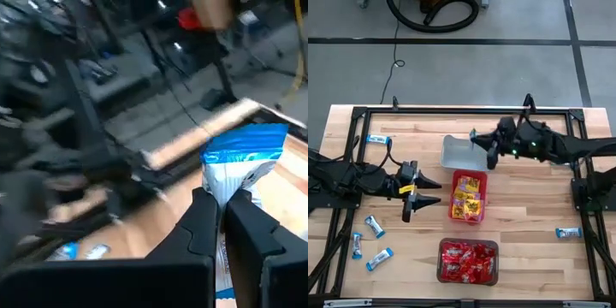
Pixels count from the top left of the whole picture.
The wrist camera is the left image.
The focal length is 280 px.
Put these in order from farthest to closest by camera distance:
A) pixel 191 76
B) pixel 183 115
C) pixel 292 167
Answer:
pixel 191 76, pixel 183 115, pixel 292 167

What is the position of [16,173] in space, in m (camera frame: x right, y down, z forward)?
(-0.112, 0.016, 0.249)

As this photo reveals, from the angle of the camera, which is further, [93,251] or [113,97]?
[113,97]

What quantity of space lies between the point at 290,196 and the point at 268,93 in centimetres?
231.6

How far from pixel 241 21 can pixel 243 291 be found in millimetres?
2382

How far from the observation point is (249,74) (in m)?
3.037

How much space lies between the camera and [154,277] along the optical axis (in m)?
0.035

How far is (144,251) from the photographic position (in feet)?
1.669

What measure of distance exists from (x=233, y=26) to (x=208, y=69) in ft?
5.182

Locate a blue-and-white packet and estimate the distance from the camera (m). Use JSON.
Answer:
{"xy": [245, 160], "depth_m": 0.096}

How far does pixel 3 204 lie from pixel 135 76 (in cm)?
81.1

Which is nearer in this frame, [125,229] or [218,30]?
[125,229]

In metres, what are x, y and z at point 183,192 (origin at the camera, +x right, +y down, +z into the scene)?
(0.065, 0.083, 0.587)

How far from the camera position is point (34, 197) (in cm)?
25.0

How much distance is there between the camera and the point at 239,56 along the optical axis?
10.538 ft

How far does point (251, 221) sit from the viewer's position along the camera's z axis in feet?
0.242

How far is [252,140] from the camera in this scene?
0.325 ft

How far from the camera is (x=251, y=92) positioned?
2678 mm
